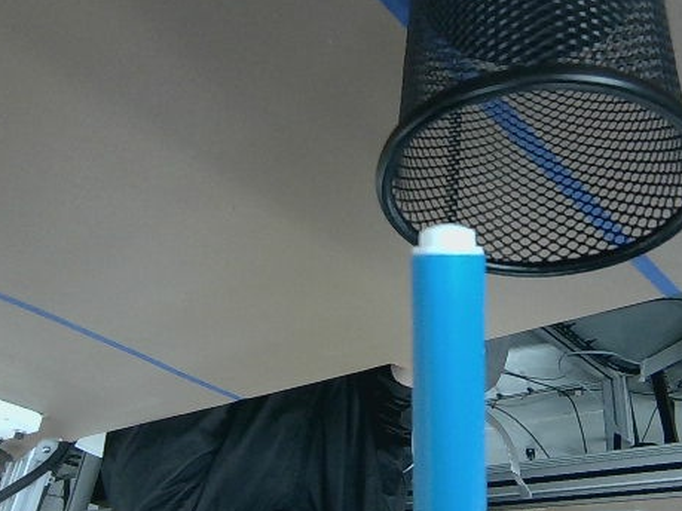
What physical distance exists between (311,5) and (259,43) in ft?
0.10

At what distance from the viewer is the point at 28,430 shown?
0.89 meters

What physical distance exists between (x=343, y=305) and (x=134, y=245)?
0.14m

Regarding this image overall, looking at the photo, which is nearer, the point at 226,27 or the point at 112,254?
the point at 226,27

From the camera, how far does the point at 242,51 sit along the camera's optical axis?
0.29m

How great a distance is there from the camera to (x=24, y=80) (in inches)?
12.80

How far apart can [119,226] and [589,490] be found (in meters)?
0.75

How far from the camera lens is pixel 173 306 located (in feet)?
1.73

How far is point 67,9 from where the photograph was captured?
284 mm

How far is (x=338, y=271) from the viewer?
44.3 centimetres

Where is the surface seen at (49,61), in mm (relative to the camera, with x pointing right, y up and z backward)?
(-128, 86, -312)

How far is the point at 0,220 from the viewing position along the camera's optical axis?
446 mm

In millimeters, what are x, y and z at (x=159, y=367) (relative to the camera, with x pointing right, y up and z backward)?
(-172, -107, -667)

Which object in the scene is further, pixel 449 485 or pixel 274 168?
pixel 274 168

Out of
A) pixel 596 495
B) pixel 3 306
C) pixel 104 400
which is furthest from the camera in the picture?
pixel 596 495

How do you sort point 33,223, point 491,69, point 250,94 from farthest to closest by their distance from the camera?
point 33,223 → point 250,94 → point 491,69

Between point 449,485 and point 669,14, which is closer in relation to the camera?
point 449,485

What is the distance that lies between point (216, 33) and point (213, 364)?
0.41m

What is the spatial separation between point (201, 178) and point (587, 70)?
0.860ft

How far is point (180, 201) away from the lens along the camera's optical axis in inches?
15.56

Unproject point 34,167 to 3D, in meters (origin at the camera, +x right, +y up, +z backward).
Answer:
(-0.167, 0.048, -0.387)

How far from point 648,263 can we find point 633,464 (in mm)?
581

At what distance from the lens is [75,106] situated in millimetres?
336
